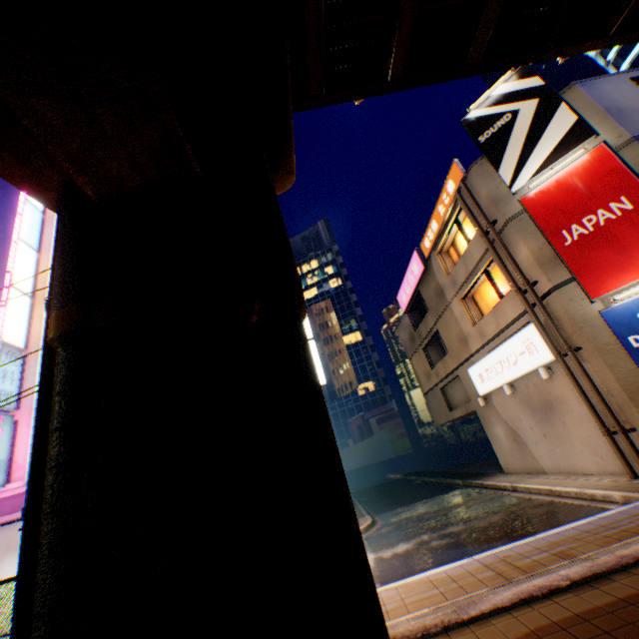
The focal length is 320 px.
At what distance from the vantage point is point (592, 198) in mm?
10047

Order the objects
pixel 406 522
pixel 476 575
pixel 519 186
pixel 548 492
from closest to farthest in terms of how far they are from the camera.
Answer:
1. pixel 476 575
2. pixel 548 492
3. pixel 519 186
4. pixel 406 522

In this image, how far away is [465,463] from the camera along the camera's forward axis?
85.4 ft

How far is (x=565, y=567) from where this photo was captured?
16.0 feet

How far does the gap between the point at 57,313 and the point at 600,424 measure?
13.5 metres

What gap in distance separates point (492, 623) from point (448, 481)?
1800cm

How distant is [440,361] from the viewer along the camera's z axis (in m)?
20.7

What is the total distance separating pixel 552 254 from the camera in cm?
1067

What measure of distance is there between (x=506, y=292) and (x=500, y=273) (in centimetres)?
129

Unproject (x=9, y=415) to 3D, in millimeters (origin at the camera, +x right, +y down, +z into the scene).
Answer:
(-15358, 4773, 15828)

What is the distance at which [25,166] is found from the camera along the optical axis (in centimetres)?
459

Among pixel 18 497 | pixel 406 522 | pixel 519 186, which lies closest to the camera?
pixel 519 186

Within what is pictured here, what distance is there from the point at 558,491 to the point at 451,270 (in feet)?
35.7

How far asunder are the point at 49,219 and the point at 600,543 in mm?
31014

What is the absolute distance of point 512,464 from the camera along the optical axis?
15523mm

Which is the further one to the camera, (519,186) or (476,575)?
(519,186)

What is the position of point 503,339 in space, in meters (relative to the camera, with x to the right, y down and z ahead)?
(7.99, 0.89, 13.86)

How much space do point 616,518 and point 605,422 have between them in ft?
14.0

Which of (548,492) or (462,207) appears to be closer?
(548,492)

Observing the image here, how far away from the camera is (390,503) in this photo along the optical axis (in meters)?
18.7

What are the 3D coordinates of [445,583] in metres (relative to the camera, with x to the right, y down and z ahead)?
(2.39, 4.99, 6.04)

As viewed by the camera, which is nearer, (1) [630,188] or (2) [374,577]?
(2) [374,577]

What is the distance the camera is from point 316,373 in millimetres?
3770
